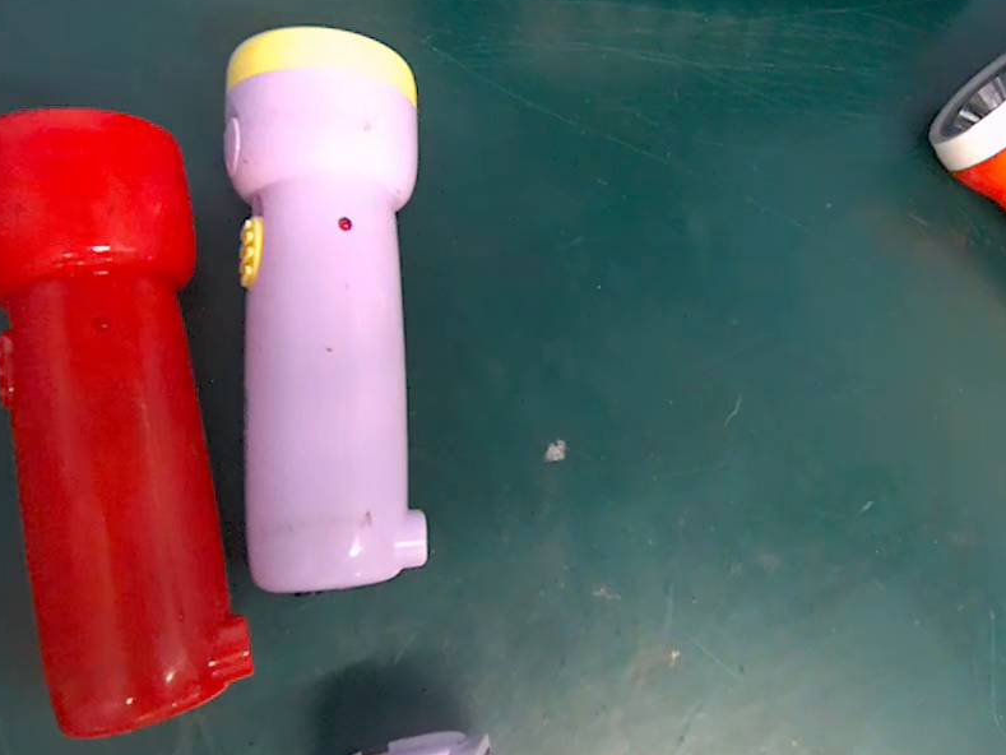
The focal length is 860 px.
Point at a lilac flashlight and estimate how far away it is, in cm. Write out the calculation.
Pixel: (319, 147)
Edges: (246, 311), (400, 308)
Apparent size = √((400 - 246)² + (311 - 308)²) = 154 px
Physical size ≈ 3.3 cm
Depth = focal length · physical size / apparent size = 860 · 3.3 / 154 = 18.4 cm
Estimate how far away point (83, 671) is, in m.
0.163
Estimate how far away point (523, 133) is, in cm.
25.3
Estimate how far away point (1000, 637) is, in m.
0.268
